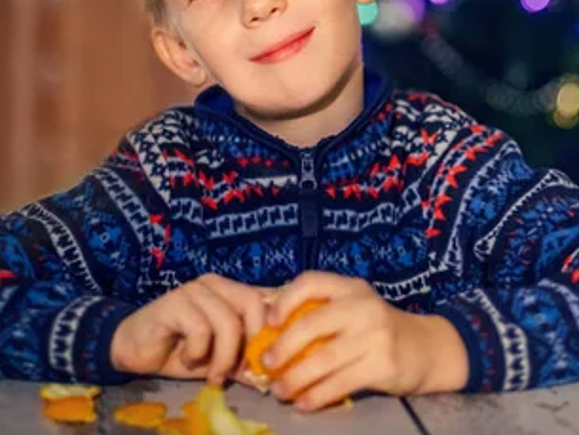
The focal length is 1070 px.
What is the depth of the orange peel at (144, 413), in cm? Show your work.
Edges: (113, 415), (167, 415)
Physical size ≈ 4.2 cm
Apparent size = 167 - 113 = 54 px
Distance from the camera = focal length * physical size / apparent size = 1070 * 4.2 / 54 = 83.2 cm
